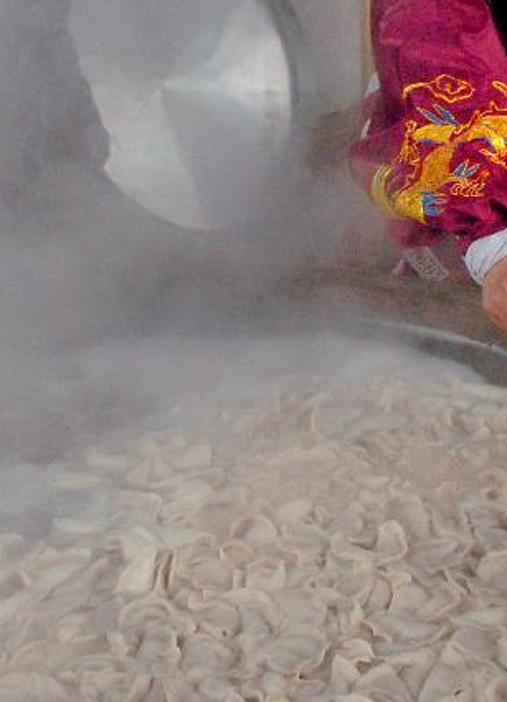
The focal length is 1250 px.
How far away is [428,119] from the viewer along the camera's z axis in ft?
7.13

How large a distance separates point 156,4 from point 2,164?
1.40m

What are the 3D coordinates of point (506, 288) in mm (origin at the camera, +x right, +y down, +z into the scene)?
(402, -100, 1971)

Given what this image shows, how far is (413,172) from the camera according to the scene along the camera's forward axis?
218 cm

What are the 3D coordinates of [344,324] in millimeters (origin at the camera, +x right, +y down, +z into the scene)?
(226, -66, 3105)

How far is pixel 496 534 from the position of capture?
7.54ft

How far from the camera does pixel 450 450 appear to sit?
102 inches

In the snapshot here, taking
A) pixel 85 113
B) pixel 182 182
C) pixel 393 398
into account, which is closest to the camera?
pixel 393 398

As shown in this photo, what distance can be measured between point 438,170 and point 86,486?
0.99 meters

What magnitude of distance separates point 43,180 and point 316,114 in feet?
6.23

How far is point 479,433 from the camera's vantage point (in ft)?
8.66

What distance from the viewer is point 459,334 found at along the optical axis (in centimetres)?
294

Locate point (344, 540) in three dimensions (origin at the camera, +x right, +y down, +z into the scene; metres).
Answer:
(0.17, 0.35, 2.31)

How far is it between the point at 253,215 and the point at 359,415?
284cm

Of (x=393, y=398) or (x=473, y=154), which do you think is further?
(x=393, y=398)

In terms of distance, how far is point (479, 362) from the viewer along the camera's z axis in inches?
114

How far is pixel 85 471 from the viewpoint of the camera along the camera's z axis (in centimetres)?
266

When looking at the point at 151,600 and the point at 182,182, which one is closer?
the point at 151,600

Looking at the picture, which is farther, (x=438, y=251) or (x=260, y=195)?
(x=260, y=195)

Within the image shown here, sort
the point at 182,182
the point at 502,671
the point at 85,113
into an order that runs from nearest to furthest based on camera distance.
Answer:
the point at 502,671, the point at 85,113, the point at 182,182

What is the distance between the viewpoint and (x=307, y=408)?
284 cm

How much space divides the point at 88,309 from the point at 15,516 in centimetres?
95

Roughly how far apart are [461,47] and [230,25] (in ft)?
11.1
